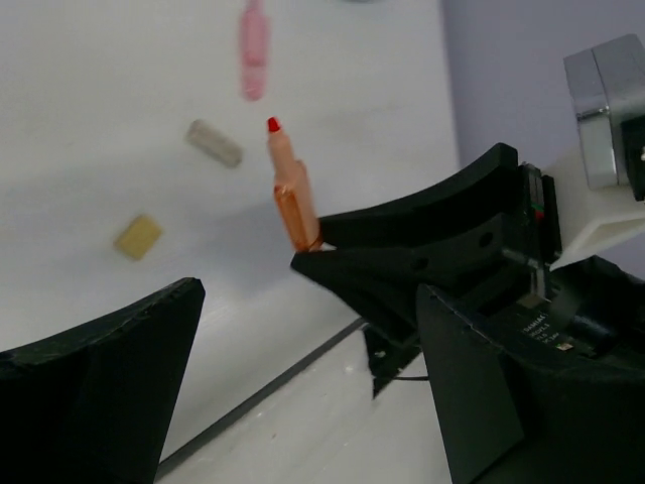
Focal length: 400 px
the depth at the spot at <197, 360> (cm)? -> 37.5 cm
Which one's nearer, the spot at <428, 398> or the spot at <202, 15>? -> the spot at <202, 15>
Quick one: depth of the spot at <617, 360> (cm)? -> 19.3 cm
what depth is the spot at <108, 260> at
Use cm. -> 31.5 cm
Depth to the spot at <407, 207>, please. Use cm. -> 21.9 cm
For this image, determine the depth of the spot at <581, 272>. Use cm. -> 19.3 cm
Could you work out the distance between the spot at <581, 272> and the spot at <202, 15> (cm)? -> 36.8 cm
